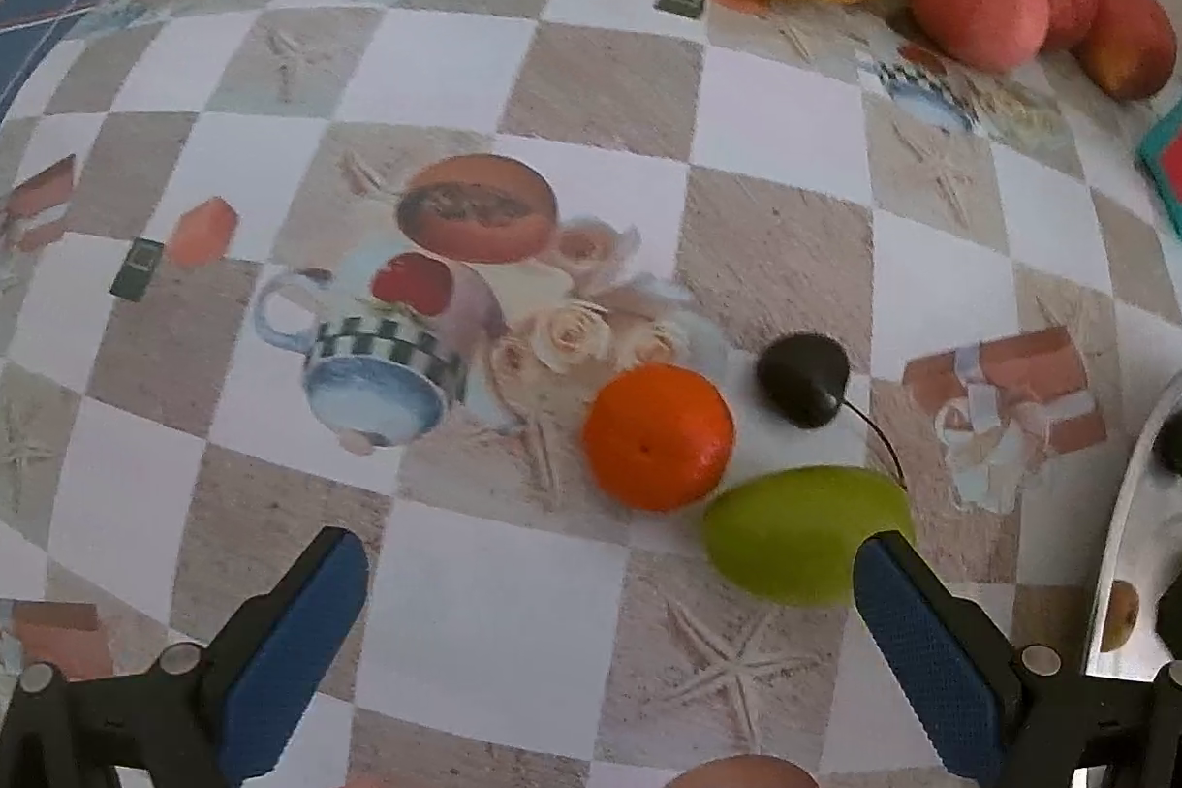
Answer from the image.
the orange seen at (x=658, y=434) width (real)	4 centimeters
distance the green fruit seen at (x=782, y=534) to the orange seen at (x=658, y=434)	4 centimeters
